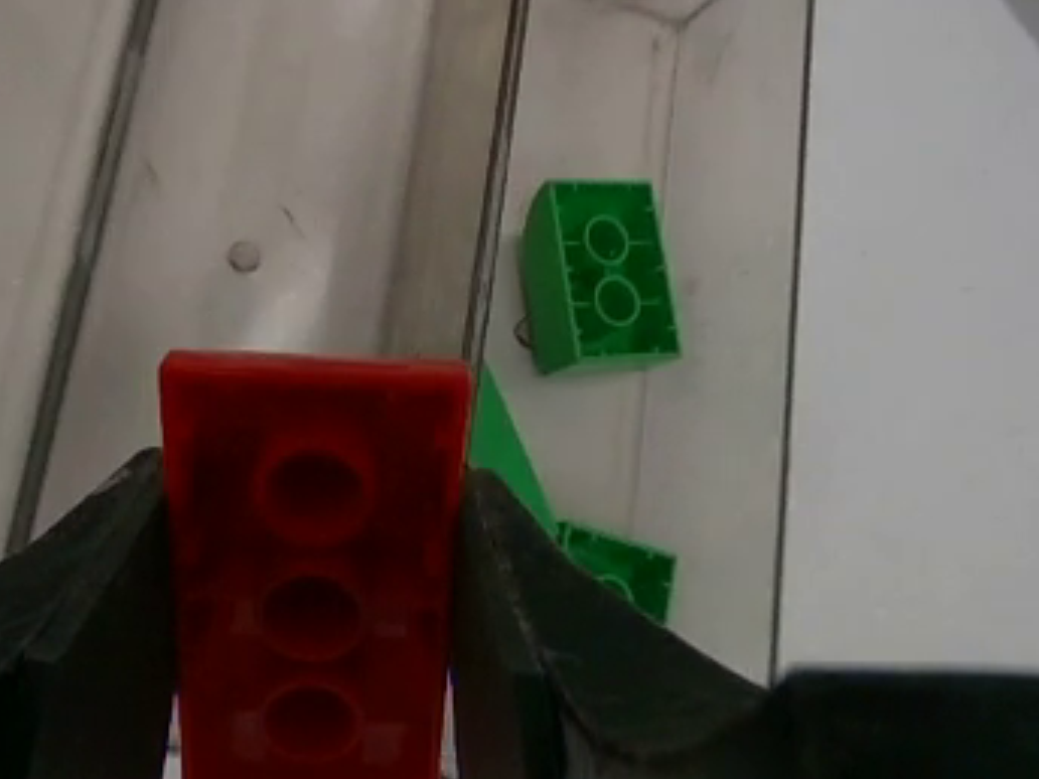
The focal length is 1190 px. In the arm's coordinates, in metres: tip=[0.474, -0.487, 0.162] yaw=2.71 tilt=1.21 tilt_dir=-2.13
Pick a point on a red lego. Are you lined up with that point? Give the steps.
Red lego: at (312, 466)
Going straight down, the gripper lands at: (314, 490)
Error right in the image ≈ -0.009 m
Error up in the image ≈ -0.003 m
Image right, in the arm's axes = (cos(yaw), sin(yaw)) = (cos(2.71), sin(2.71)) = (-0.908, 0.418)
Image up, in the arm's axes = (-sin(yaw), cos(yaw)) = (-0.418, -0.908)
Move = error right × image right + error up × image up = -0.009 × (-0.908, 0.418) + (-0.003) × (-0.418, -0.908) = (0.009, -0.001) m
Target = tip + move = (0.474, -0.487) + (0.009, -0.001) = (0.483, -0.488) m
Length of the move = √(0.009² + (-0.001)²) = 0.009 m
Lined up (within 0.02 m)? 0.009 < 0.02, so yes
